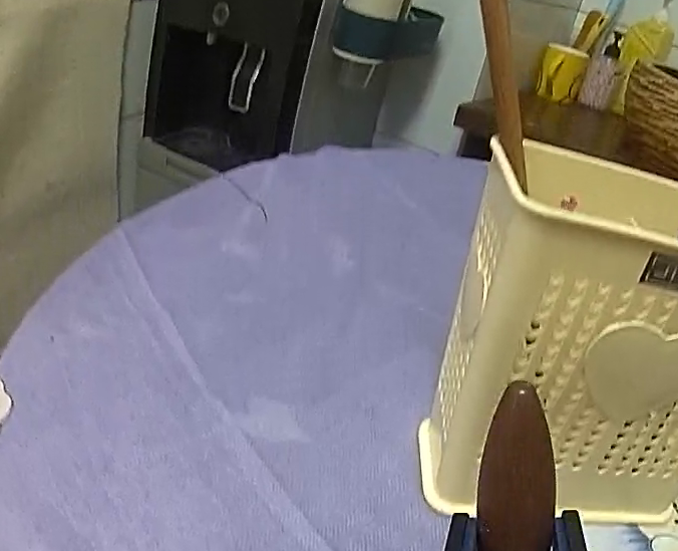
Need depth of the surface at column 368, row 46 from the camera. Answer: Roughly 829 millimeters.
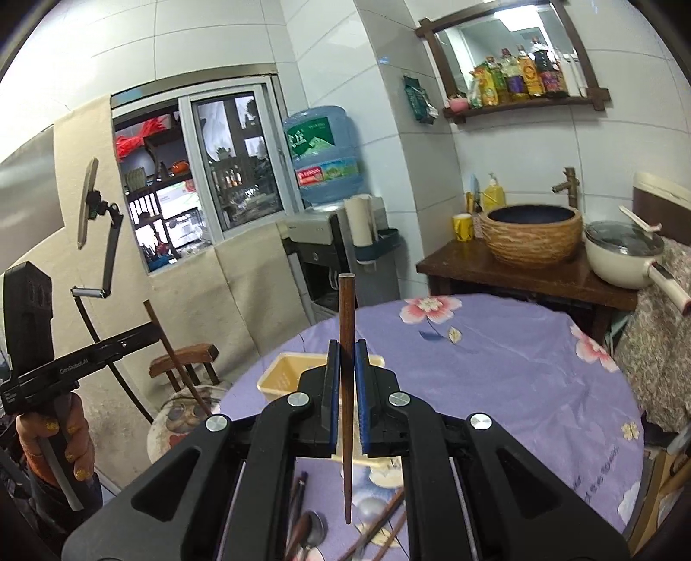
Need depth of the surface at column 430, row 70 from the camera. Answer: Roughly 922 millimeters.
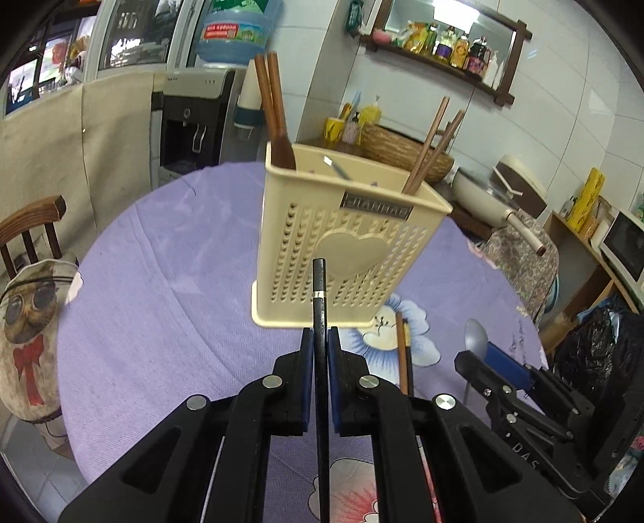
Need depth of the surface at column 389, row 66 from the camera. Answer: Roughly 860 millimeters.
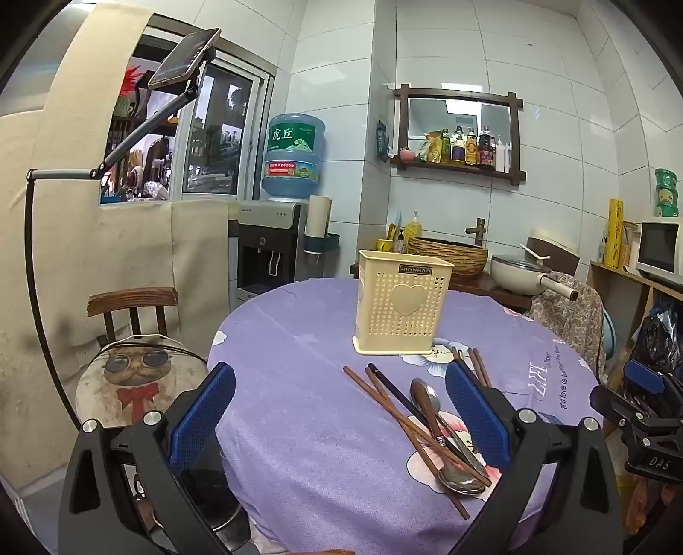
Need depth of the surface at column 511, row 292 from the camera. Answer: Roughly 902 millimeters.
